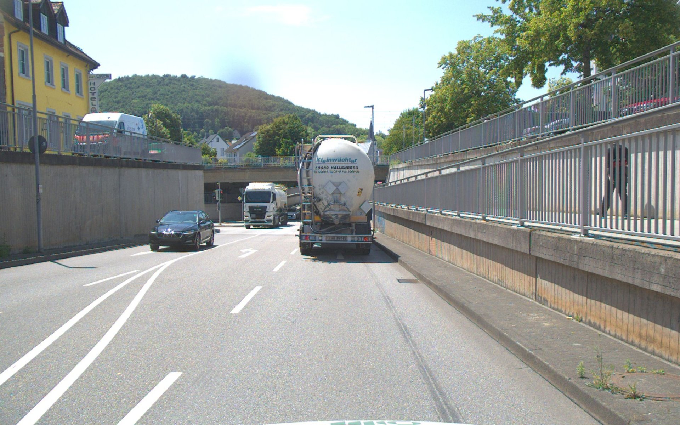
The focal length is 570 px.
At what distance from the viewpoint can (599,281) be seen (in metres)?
6.75

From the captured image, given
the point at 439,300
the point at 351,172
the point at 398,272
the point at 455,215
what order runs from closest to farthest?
the point at 439,300 < the point at 398,272 < the point at 455,215 < the point at 351,172

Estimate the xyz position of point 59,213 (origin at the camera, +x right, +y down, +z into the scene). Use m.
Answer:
(-9.94, 0.15, 19.85)

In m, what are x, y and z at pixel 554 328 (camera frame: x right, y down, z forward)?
(2.47, 1.35, 6.77)

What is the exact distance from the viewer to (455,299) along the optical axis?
31.5ft

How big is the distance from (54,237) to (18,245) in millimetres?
2173

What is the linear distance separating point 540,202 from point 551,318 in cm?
199

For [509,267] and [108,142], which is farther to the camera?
[108,142]

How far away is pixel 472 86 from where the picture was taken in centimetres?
3525

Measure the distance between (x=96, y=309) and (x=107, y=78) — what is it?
37891 mm

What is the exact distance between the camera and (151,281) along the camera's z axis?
12284 millimetres

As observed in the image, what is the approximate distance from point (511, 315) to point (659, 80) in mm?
7174

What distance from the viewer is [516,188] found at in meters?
9.97

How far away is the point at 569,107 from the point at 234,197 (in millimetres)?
63352

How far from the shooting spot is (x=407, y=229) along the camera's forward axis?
24192 mm

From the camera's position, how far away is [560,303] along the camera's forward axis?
792cm

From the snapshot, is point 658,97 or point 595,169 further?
point 658,97

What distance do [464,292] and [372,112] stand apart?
1165 inches

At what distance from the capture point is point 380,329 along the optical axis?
24.8 ft

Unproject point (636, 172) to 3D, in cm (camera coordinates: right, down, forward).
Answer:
(309, -37, 608)

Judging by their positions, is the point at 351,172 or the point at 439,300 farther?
the point at 351,172

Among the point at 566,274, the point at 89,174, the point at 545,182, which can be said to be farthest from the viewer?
the point at 89,174

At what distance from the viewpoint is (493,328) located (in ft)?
23.9
